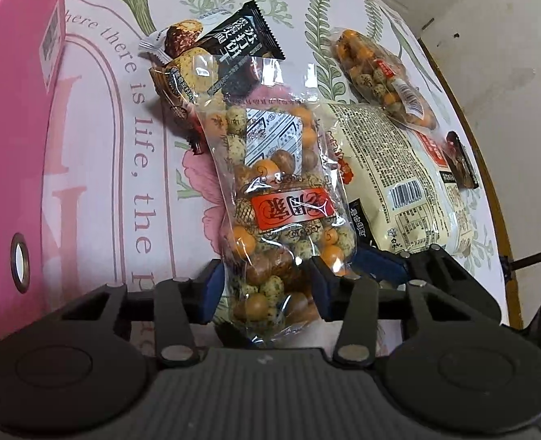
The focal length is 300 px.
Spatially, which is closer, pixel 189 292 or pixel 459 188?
pixel 189 292

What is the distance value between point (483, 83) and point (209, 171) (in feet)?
5.272

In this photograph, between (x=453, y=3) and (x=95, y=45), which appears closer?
(x=95, y=45)

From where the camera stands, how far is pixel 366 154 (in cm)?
21.8

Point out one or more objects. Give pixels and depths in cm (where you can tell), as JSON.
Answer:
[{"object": "floral tablecloth", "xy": [146, 172], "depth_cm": 16.7}, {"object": "pink box", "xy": [1, 172]}]

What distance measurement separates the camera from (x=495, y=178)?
1181mm

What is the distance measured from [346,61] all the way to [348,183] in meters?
0.144

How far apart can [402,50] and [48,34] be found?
1.449 ft

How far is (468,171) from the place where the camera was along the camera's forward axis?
0.822ft

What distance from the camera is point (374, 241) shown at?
0.209 metres

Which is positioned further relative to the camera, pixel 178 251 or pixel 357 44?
pixel 357 44

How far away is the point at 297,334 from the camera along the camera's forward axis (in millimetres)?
174

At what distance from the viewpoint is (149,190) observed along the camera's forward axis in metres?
0.165

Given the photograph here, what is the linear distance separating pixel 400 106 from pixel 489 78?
1446 millimetres

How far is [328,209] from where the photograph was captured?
17.6cm

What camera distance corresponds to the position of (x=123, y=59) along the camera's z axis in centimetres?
17.8

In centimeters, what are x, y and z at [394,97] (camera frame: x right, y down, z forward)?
(11.2, -10.6, 23.6)

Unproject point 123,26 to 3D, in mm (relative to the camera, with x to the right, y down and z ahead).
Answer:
(-119, -154, 186)
